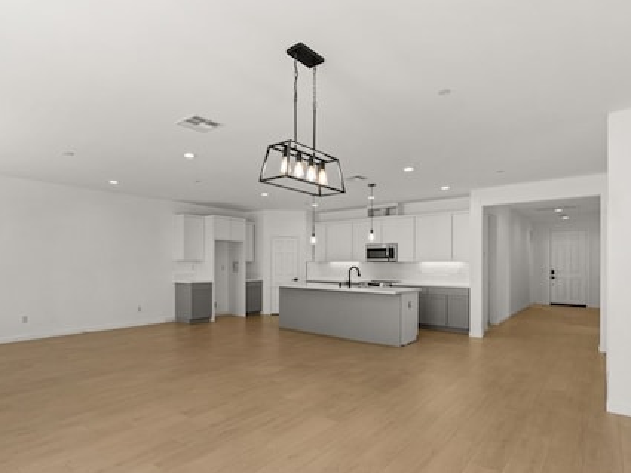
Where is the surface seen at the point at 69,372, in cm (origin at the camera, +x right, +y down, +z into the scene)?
(-316, 175, 445)

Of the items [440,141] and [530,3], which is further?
[440,141]

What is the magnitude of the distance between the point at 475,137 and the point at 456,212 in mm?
3914

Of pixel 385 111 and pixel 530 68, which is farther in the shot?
pixel 385 111

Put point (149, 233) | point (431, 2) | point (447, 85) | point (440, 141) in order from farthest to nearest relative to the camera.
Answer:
point (149, 233) → point (440, 141) → point (447, 85) → point (431, 2)

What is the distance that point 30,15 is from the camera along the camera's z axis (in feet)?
7.07

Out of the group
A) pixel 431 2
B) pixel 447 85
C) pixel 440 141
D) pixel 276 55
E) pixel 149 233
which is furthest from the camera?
pixel 149 233

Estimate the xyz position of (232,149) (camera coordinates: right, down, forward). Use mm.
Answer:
(-1096, -1104, 4845)

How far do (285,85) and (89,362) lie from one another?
14.9 ft

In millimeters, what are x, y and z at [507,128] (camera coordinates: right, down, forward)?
(2012, -1140, 4385)

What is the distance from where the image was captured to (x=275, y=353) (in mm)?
5703

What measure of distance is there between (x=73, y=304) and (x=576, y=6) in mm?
8156

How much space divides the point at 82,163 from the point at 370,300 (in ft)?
16.8

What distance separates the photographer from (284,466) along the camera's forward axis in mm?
2516

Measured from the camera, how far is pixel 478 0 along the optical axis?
88.8 inches

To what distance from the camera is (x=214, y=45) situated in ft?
8.33

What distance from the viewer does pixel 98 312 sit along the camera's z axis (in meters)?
7.32

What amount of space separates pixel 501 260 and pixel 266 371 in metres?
6.94

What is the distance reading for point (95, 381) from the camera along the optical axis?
4.14 metres

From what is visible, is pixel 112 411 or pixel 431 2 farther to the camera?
pixel 112 411

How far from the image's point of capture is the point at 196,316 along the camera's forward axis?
8.59 metres

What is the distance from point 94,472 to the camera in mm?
2324

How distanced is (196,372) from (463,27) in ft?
14.4
